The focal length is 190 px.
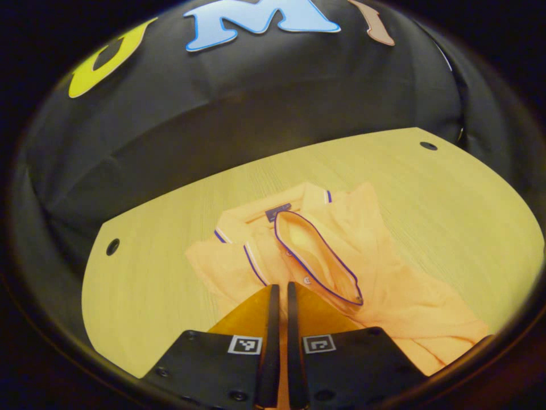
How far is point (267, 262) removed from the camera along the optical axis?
0.538 feet

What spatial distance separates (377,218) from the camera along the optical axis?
0.624 feet

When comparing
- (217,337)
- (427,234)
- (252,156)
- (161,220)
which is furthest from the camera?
(252,156)

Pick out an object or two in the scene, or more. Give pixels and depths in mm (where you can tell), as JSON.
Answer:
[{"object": "orange shirt", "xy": [350, 267], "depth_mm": 149}, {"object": "wooden table", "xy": [447, 216]}]

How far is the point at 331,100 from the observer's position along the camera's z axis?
39.4cm

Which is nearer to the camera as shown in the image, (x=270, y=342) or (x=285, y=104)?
(x=270, y=342)

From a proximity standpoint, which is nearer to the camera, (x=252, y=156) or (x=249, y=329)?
(x=249, y=329)

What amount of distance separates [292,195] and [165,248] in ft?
0.783

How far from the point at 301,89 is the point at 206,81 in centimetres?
23.3

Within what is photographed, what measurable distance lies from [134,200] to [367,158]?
2.119ft

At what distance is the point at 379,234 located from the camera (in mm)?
174

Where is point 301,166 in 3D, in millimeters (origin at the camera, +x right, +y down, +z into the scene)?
(61, -93, 377)

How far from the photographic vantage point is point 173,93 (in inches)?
12.18

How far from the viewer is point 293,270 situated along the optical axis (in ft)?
0.517

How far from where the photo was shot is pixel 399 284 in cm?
12.7

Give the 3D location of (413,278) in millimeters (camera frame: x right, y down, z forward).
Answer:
(138, 82, 125)

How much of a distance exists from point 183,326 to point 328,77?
622 millimetres

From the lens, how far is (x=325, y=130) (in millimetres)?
457
